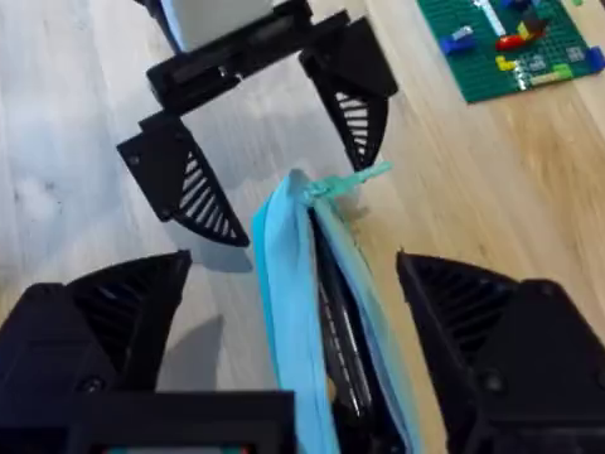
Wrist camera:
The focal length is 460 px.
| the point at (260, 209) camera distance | 15.2 inches |
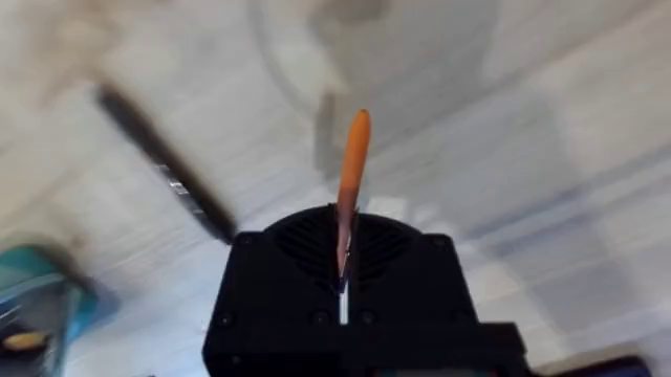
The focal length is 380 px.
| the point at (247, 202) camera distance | 10.9 inches |
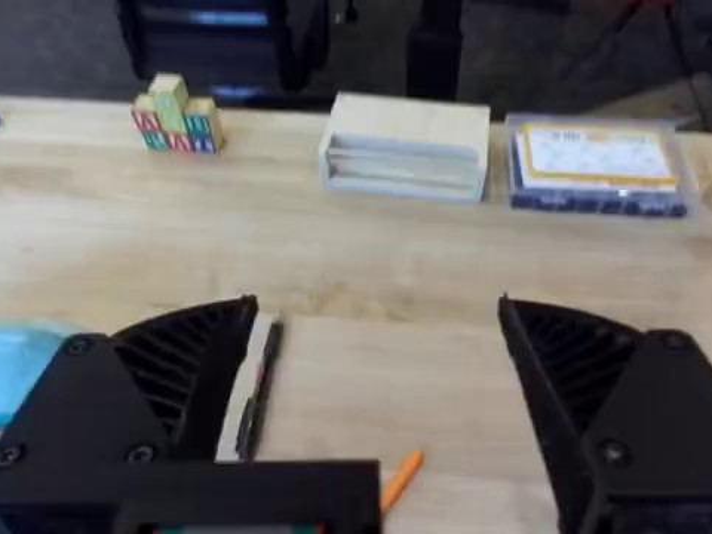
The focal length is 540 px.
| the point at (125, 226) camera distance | 23.6 inches |
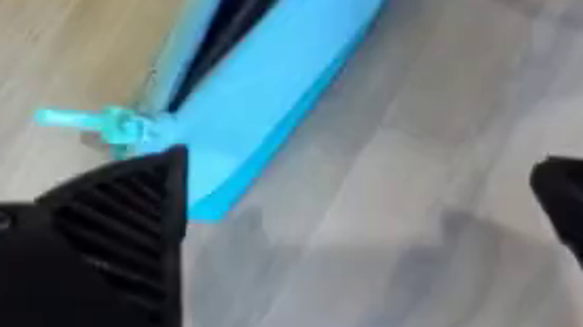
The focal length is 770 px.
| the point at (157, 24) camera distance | 18.1 inches |
